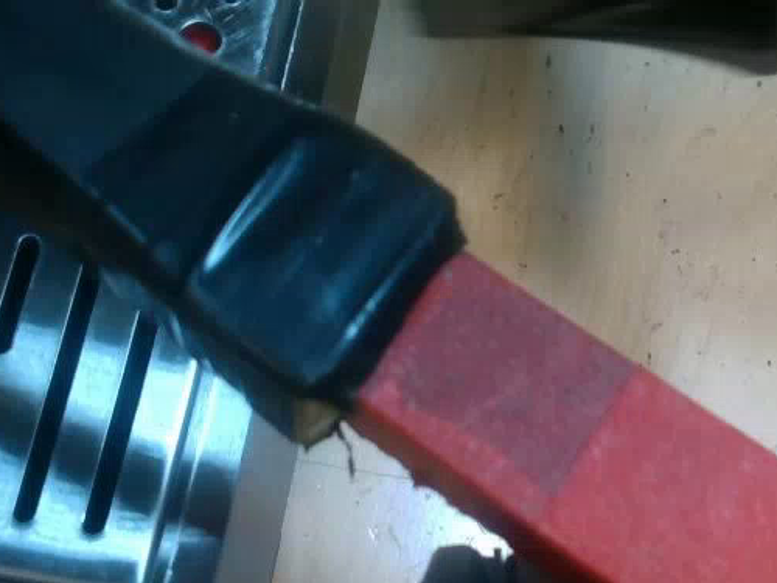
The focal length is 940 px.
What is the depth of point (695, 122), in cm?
31.7
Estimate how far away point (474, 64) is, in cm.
31.3
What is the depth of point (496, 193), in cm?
30.3
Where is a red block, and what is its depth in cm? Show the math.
Location: (641, 498)
Edge pixels: (541, 563), (660, 380)
Size in the image = √((660 - 541)² + (563 - 380)²) = 218 px
True size ≈ 2.2 cm
Distance = focal length × true size / size in the image = 940 × 2.2 / 218 = 9.5 cm
